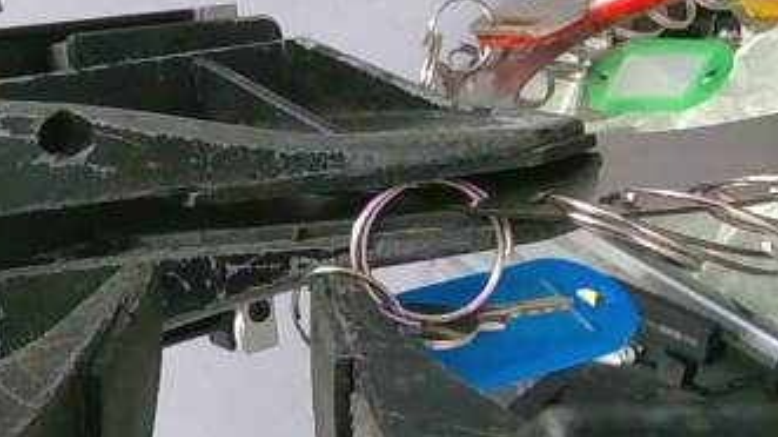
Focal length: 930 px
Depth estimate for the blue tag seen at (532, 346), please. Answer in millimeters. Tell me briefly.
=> 136 millimetres.
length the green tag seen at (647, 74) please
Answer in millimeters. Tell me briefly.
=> 34 millimetres end to end.
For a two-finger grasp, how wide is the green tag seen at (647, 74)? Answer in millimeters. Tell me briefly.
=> Roughly 17 millimetres.
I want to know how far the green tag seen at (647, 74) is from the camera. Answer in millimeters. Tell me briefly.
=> Depth: 213 millimetres.
